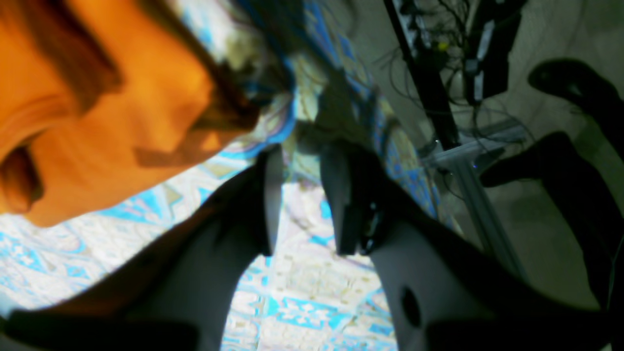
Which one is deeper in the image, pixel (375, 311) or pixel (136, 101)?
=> Pixel (375, 311).
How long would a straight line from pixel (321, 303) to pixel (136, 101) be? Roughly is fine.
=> 257 millimeters.
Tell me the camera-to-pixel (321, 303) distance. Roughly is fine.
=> 285 millimeters.
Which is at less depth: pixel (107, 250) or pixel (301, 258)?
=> Pixel (301, 258).
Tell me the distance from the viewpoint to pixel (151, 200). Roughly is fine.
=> 194 millimeters.
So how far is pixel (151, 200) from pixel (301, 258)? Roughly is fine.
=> 123 millimeters.
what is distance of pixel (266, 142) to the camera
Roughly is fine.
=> 141 millimeters.
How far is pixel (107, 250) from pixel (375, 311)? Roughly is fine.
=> 279 millimeters.
